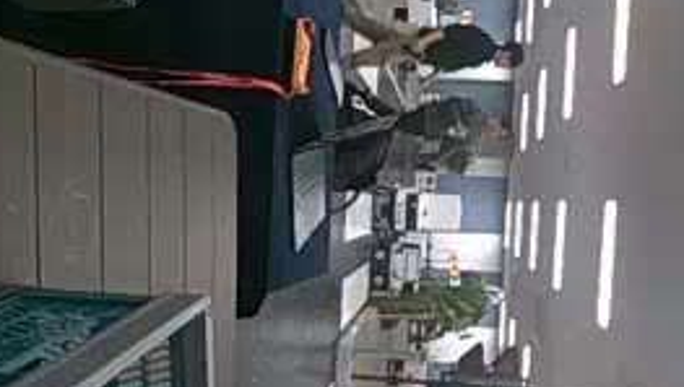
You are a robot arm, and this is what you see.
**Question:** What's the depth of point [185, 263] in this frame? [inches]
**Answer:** About 29.7 inches

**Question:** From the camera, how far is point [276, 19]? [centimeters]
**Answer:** About 115.8 centimeters

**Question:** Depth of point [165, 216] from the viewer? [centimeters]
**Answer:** About 70.6 centimeters

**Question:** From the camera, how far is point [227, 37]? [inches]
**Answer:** About 46.1 inches

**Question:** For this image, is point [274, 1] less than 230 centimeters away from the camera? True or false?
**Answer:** True

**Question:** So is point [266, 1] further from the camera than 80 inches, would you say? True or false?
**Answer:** False

